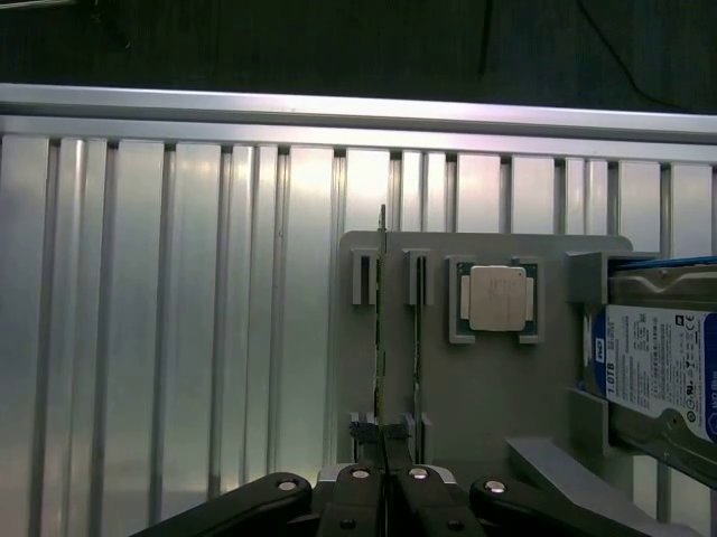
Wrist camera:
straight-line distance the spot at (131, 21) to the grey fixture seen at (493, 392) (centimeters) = 133.9
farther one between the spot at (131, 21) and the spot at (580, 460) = spot at (131, 21)
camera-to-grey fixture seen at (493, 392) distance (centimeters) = 30.2
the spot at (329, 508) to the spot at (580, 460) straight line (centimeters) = 28.0
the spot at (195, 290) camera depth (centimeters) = 30.5
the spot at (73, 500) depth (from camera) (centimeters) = 29.5
